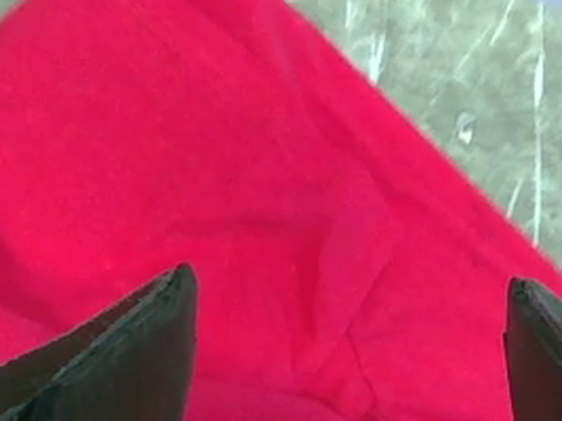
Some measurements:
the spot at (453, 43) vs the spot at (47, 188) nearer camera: The spot at (47, 188)
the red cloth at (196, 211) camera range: 36.6 centimeters
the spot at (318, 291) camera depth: 37.6 centimeters
